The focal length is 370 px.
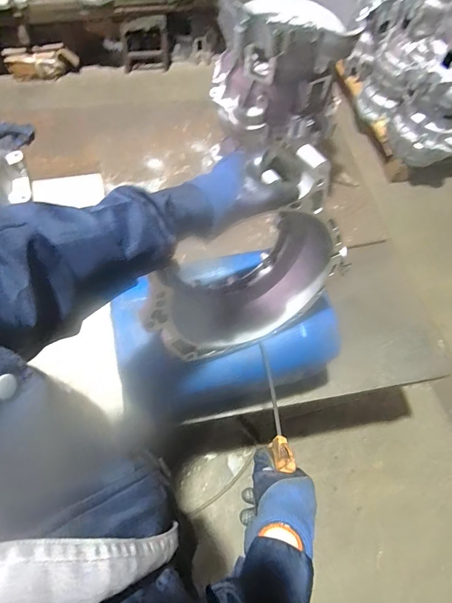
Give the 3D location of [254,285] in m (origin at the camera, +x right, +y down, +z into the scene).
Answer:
(0.059, -0.032, 0.742)

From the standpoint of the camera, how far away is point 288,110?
0.885 metres

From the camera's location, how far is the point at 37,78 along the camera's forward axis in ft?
6.665

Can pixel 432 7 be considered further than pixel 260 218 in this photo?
Yes

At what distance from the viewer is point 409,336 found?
0.991 metres

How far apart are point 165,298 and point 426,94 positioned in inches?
56.68

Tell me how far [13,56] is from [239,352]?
217.0 centimetres

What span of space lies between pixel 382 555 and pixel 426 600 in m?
0.147

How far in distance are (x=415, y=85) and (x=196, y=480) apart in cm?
163.4

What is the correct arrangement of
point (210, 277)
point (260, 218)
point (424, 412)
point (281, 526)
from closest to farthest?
point (281, 526), point (210, 277), point (260, 218), point (424, 412)

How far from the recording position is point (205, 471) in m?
1.222

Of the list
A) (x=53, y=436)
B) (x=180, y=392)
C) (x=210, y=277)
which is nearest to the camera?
(x=53, y=436)

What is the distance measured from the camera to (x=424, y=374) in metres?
0.928

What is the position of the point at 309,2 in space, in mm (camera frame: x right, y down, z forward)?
(201, -718, 879)

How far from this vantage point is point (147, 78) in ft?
6.622

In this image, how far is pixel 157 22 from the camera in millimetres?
1883

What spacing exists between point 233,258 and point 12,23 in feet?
6.342

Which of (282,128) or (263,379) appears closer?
(263,379)

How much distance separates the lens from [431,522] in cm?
116.1

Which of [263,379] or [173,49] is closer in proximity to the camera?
[263,379]

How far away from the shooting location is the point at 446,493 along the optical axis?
119.8cm

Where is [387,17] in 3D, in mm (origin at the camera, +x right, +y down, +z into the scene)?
(699, -1230, 1585)

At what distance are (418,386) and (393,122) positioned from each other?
1.135m
